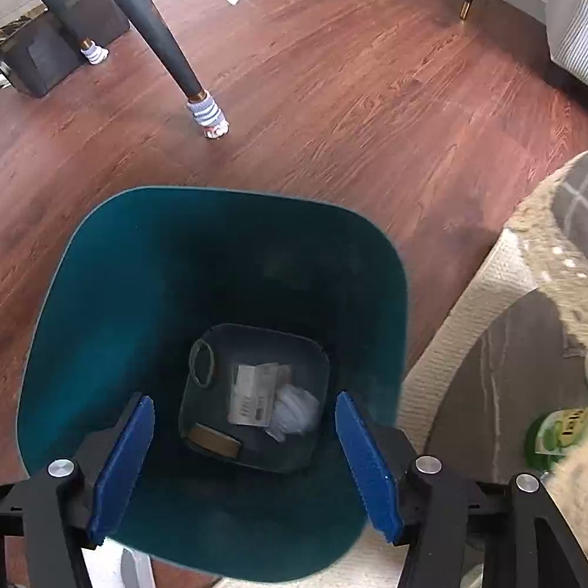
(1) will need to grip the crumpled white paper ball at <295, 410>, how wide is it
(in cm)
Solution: ~5.6 cm
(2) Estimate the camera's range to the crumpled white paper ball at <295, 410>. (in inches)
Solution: ~16.0 in
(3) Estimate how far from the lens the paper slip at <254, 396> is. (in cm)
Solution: ~42.6 cm
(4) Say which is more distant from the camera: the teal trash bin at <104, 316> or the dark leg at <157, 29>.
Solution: the dark leg
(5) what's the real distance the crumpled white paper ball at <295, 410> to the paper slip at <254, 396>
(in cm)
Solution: ~5.3 cm
